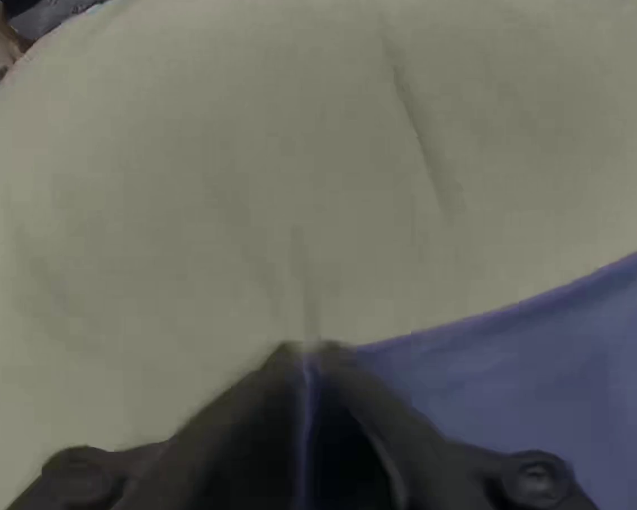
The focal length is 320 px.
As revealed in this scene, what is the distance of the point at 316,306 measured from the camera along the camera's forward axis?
13.1 cm

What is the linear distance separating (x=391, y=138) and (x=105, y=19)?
2.177ft

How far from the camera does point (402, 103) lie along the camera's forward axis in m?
0.18

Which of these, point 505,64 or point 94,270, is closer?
point 94,270

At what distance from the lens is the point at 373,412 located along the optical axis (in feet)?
0.25

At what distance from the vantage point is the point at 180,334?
131 millimetres

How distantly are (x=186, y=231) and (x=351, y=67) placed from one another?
16.1cm

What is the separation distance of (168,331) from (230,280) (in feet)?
0.12

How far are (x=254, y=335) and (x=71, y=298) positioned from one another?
113mm

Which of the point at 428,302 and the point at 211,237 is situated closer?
the point at 428,302

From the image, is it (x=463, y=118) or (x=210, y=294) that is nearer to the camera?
(x=210, y=294)

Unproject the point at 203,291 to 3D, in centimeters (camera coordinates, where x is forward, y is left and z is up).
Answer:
(14.0, 5.2, -1.8)

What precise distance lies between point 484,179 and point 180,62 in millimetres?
279

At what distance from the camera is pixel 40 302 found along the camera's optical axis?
0.480ft

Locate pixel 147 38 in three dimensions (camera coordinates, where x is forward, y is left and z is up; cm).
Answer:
(30.1, 21.7, 26.8)

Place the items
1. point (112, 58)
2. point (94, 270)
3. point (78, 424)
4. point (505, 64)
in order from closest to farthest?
point (78, 424), point (94, 270), point (505, 64), point (112, 58)

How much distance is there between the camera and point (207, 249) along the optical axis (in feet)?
0.49

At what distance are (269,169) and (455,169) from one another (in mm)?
99

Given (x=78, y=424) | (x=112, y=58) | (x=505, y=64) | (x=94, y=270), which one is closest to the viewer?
(x=78, y=424)

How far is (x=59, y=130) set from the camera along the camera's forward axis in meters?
0.23

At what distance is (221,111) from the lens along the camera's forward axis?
7.74 inches

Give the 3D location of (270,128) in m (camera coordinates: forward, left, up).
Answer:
(0.182, 0.029, 0.076)

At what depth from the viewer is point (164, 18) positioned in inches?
12.95
